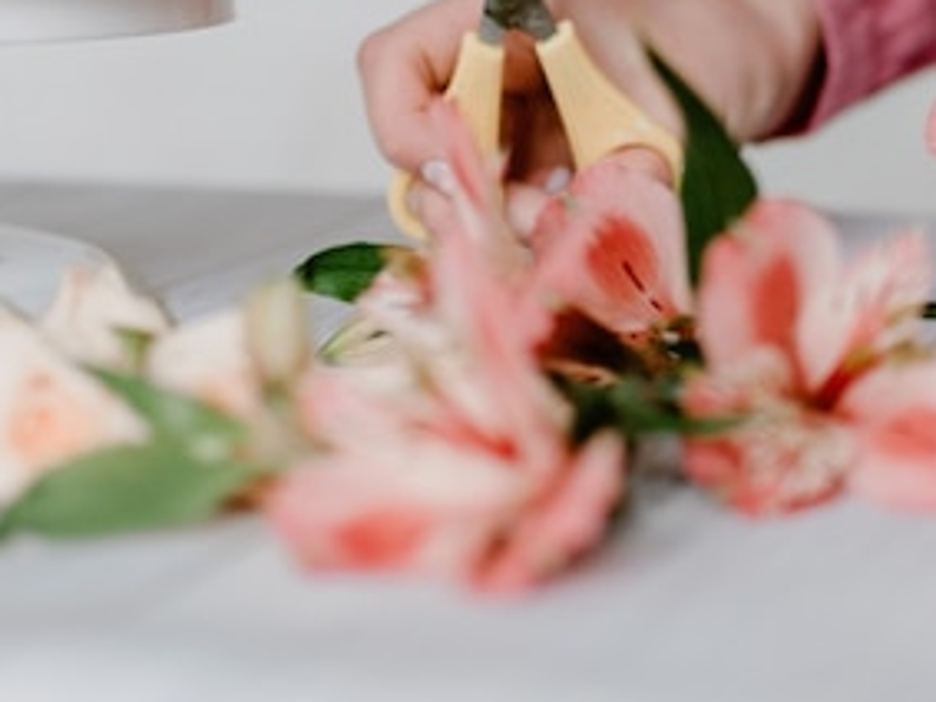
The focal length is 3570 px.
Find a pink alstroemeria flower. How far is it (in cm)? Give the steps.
Position in the image: (451, 428)
Endpoints: (425, 571), (461, 124)
Apparent span = √((461 - 425)² + (571 - 124)²) = 448 px
Real span ≈ 8.9 cm
Distance = focal length · real span / apparent span = 3570 · 8.9 / 448 = 70.9 cm
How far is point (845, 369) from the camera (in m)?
0.775
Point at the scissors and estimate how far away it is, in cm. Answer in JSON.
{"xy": [530, 18], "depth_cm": 100.6}
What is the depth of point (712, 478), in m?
0.773
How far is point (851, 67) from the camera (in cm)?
131.0
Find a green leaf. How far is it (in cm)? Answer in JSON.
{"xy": [137, 471], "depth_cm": 73.3}
